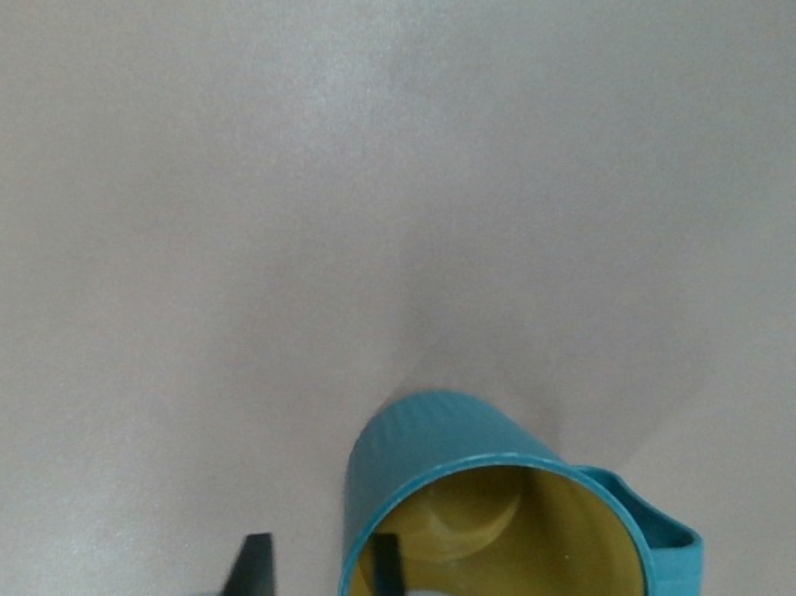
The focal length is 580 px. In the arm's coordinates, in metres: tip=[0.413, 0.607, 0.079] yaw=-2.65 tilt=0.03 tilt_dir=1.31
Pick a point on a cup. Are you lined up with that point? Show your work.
Cup: at (498, 568)
Going straight down, the gripper lands at: (334, 472)
Error right in the picture ≈ 0.062 m
Error up in the picture ≈ -0.026 m
Picture right, in the arm's axes = (cos(yaw), sin(yaw)) = (cos(-2.65), sin(-2.65)) = (-0.882, -0.472)
Picture up, in the arm's axes = (-sin(yaw), cos(yaw)) = (0.472, -0.882)
Move = error right * picture right + error up * picture up = 0.062 * (-0.882, -0.472) + (-0.026) * (0.472, -0.882) = (-0.067, -0.006) m
Goal = tip + move = (0.413, 0.607) + (-0.067, -0.006) = (0.346, 0.601) m
Distance to move = sqrt((-0.067)^2 + (-0.006)^2) = 0.067 m
Lined up (within 0.02 m)? 0.067 >= 0.02, so no
